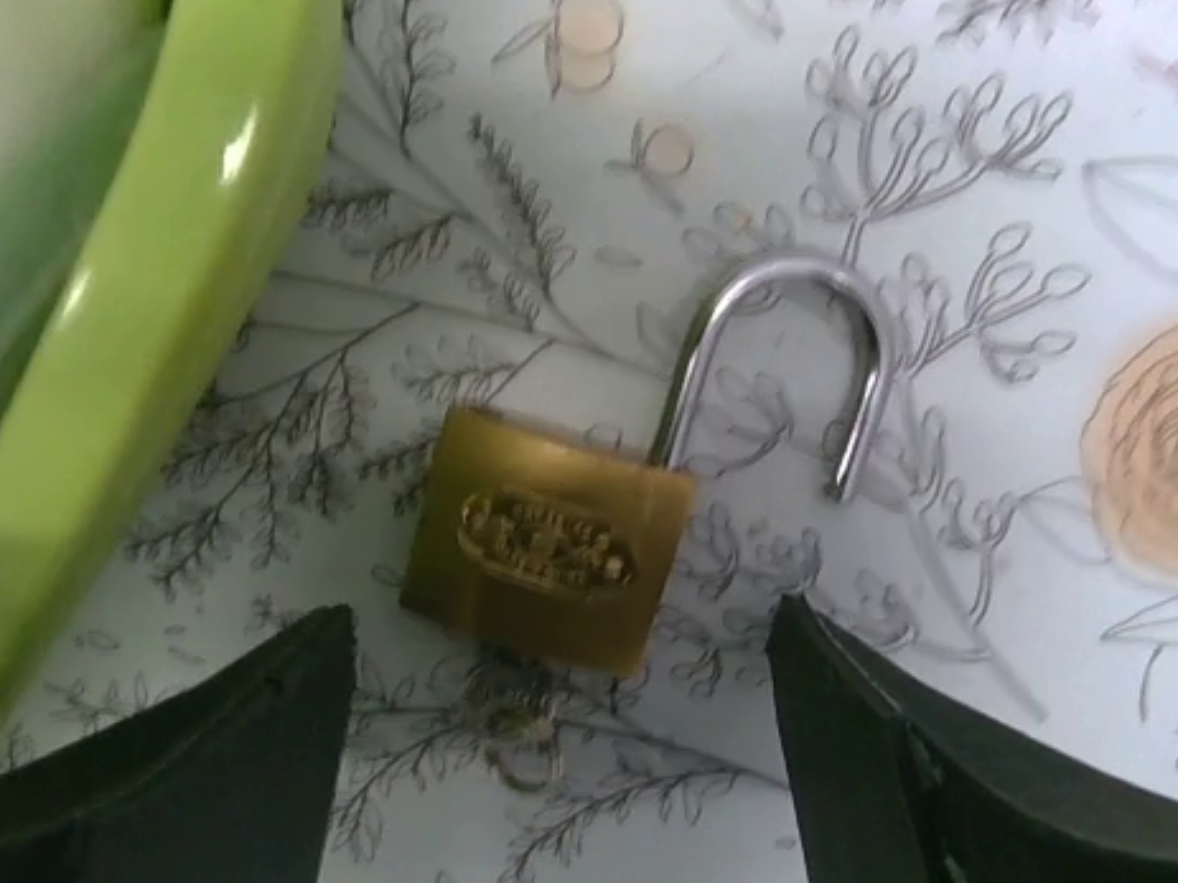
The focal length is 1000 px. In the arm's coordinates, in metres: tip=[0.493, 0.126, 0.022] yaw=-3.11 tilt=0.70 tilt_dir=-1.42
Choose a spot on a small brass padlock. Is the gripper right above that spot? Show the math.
Small brass padlock: pixel (548, 540)
Going straight down, the gripper lands at: (564, 633)
Gap right in the image ≈ -0.002 m
Gap up in the image ≈ 0.015 m
Image right, in the arm's axes = (cos(yaw), sin(yaw)) = (cos(-3.11), sin(-3.11)) = (-1.000, -0.032)
Image up, in the arm's axes = (-sin(yaw), cos(yaw)) = (0.032, -1.000)
Move = gap right × image right + gap up × image up = -0.002 × (-1.000, -0.032) + 0.015 × (0.032, -1.000) = (0.002, -0.015) m
New position = tip + move = (0.493, 0.126) + (0.002, -0.015) = (0.495, 0.111) m
Length of the move = √(0.002² + (-0.015)²) = 0.015 m
Lined up (within 0.02 m)? 0.015 < 0.02, so yes
